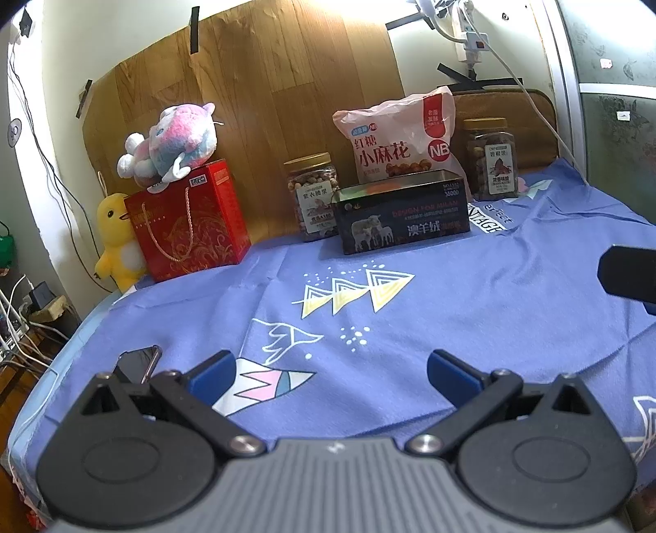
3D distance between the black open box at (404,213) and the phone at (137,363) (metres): 0.404
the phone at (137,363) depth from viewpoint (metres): 0.300
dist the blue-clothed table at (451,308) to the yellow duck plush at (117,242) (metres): 0.610
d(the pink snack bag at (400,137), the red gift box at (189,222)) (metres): 0.399
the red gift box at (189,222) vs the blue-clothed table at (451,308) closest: blue-clothed table
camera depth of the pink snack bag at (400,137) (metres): 0.495
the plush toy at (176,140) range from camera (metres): 0.420
